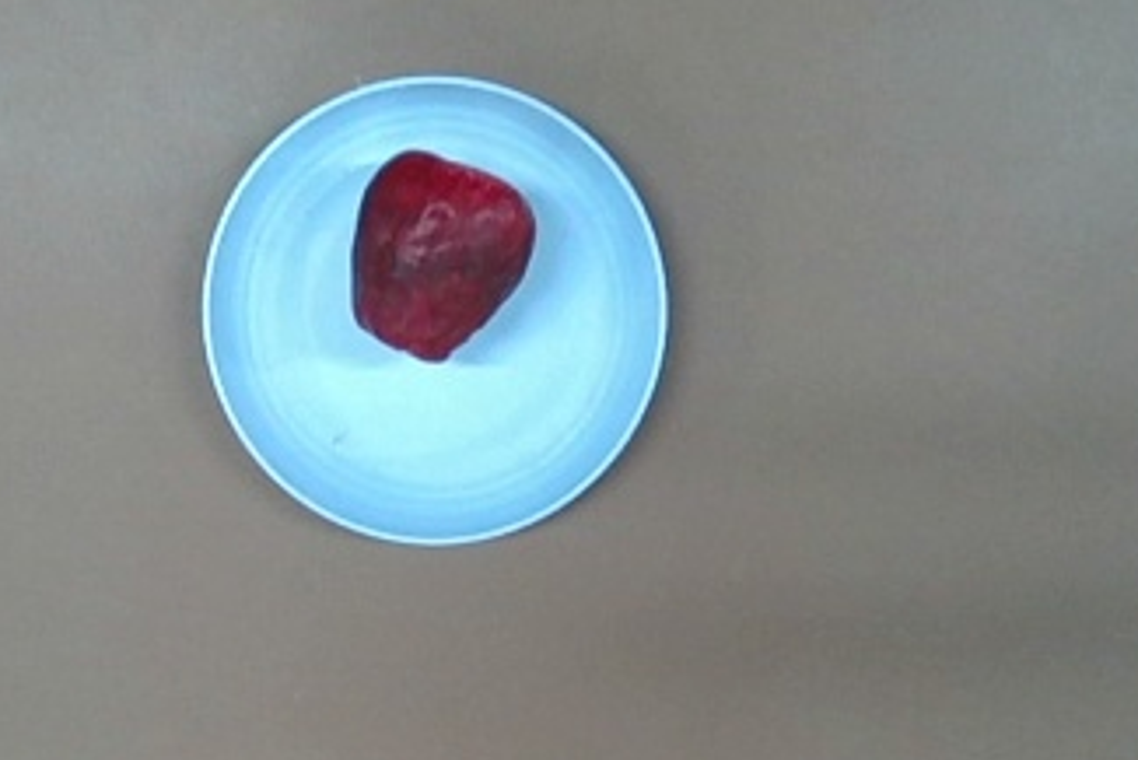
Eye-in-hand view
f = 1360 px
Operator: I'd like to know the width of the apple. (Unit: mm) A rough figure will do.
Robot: 66 mm.
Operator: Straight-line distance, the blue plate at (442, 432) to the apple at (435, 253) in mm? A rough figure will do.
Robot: 102 mm.
